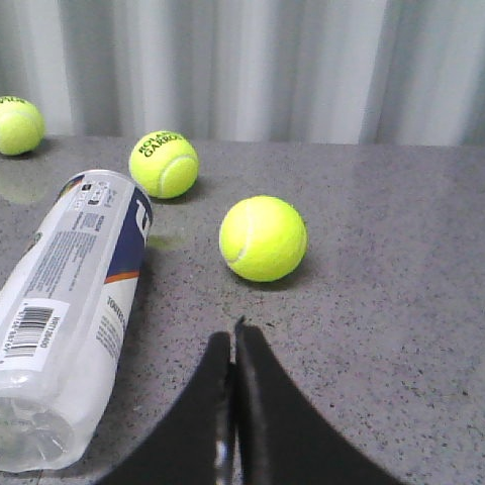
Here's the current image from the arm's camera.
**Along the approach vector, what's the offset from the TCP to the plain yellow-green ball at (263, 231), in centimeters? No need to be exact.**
About 24 centimeters

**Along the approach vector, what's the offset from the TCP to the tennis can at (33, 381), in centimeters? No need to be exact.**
About 8 centimeters

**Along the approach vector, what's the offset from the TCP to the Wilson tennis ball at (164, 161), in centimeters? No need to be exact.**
About 36 centimeters

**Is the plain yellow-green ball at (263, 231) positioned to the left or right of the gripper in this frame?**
Right

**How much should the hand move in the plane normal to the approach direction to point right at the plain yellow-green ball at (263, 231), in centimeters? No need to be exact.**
Right by 2 centimeters, then down by 5 centimeters

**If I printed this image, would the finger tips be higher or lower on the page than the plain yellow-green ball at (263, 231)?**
Lower

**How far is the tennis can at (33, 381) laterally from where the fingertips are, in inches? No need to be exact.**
Left by 3 inches

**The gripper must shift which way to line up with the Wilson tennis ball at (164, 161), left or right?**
Left

